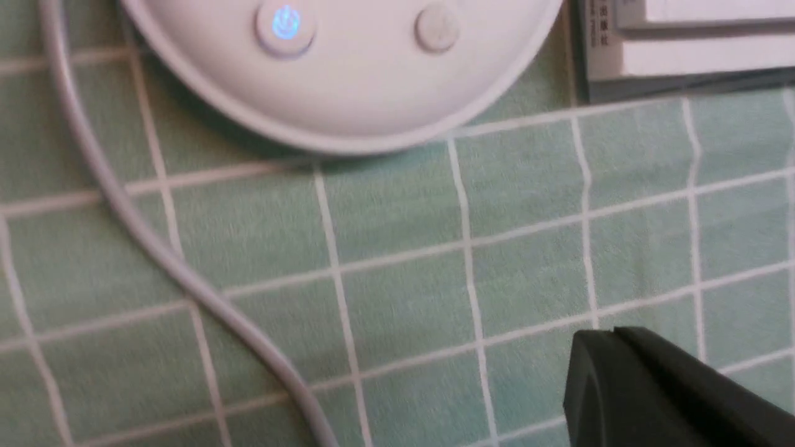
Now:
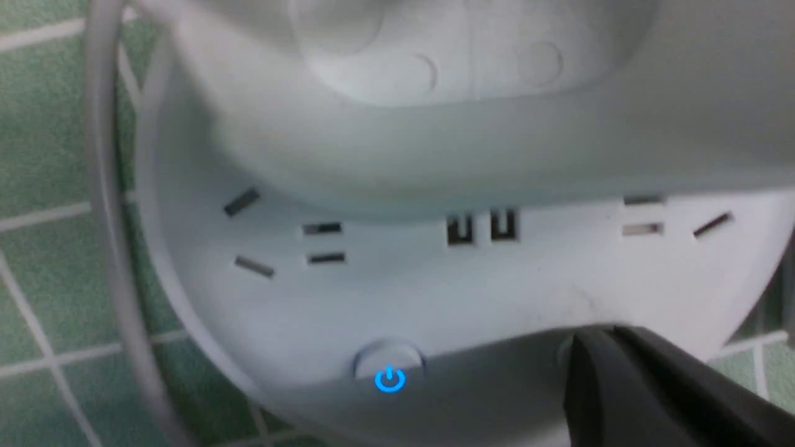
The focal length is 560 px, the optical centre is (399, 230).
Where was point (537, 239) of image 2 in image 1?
out of view
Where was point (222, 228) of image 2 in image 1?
out of view
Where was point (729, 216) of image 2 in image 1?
out of view
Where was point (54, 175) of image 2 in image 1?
out of view
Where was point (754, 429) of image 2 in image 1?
on the gripper
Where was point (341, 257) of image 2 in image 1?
out of view
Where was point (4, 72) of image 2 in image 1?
out of view
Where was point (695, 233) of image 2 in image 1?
out of view
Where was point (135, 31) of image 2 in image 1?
out of view
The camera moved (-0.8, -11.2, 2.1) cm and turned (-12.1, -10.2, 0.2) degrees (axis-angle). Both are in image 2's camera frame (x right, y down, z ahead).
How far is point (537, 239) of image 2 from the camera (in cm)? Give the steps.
Same point in image 1: out of view, so can't triangulate
Depth by eye: about 11.3 cm
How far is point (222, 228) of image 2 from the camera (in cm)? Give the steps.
Same point in image 1: out of view, so can't triangulate
Depth by eye: about 10.9 cm
